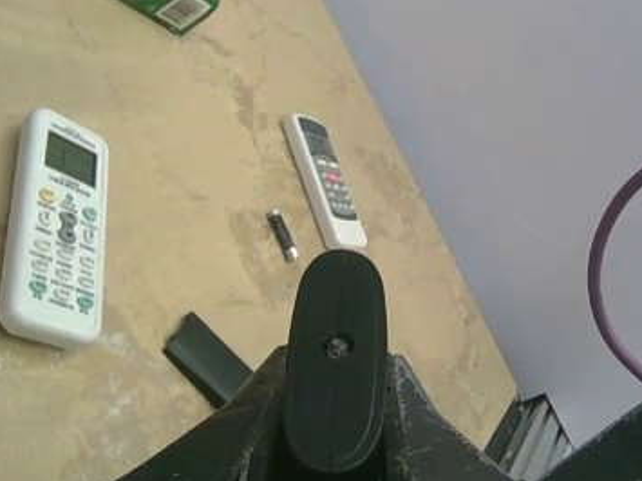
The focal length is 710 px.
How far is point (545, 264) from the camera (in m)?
0.853
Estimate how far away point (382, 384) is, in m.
0.097
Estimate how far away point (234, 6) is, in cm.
66.3
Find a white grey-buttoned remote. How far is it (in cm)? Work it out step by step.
Position in the image: (56, 223)
Edges: (10, 225), (103, 232)
Size in pixels = √((103 - 10)² + (232 - 225)²) = 93 px
Physical size ≈ 4.8 cm
Depth = focal length × physical size / size in pixels = 710 × 4.8 / 93 = 36.6 cm
